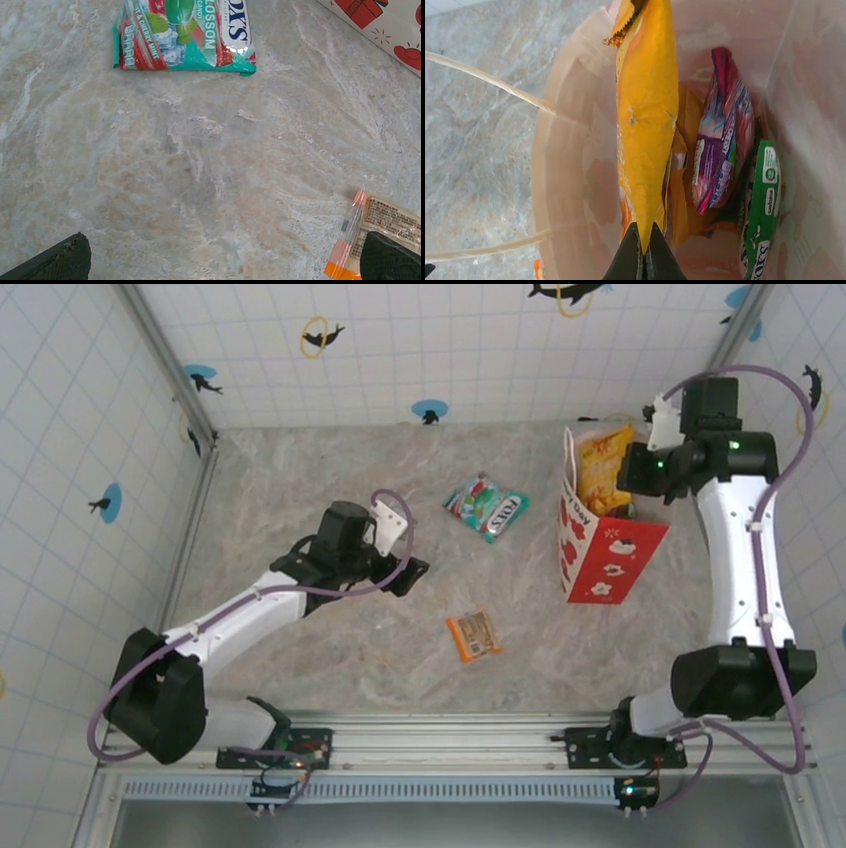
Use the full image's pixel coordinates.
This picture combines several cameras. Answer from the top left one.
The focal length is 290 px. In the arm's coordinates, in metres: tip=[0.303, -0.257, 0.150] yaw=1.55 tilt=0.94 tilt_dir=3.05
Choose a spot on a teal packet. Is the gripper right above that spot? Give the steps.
Teal packet: pixel (182, 19)
Where the gripper would land: (209, 274)
Gap right in the picture ≈ -0.031 m
Gap up in the picture ≈ 0.232 m
Picture right, in the arm's axes = (cos(yaw), sin(yaw)) = (cos(1.55), sin(1.55)) = (0.021, 1.000)
Picture up, in the arm's axes = (-sin(yaw), cos(yaw)) = (-1.000, 0.021)
Move = gap right · picture right + gap up · picture up = -0.031 · (0.021, 1.000) + 0.232 · (-1.000, 0.021) = (-0.233, -0.026) m
Goal = tip + move = (0.303, -0.257) + (-0.233, -0.026) = (0.070, -0.283) m
Distance to move = √((-0.233)² + (-0.026)²) = 0.234 m
Lined up (within 0.02 m)? 0.234 ≥ 0.02, so no
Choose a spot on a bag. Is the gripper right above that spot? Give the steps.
Bag: pixel (400, 6)
Where the gripper would land: (209, 274)
Gap right in the picture ≈ 0.180 m
Gap up in the picture ≈ 0.232 m
Picture right, in the arm's axes = (cos(yaw), sin(yaw)) = (cos(1.55), sin(1.55)) = (0.021, 1.000)
Picture up, in the arm's axes = (-sin(yaw), cos(yaw)) = (-1.000, 0.021)
Move = gap right · picture right + gap up · picture up = 0.180 · (0.021, 1.000) + 0.232 · (-1.000, 0.021) = (-0.228, 0.185) m
Goal = tip + move = (0.303, -0.257) + (-0.228, 0.185) = (0.075, -0.072) m
Distance to move = √((-0.228)² + 0.185²) = 0.294 m
Lined up (within 0.02 m)? 0.294 ≥ 0.02, so no
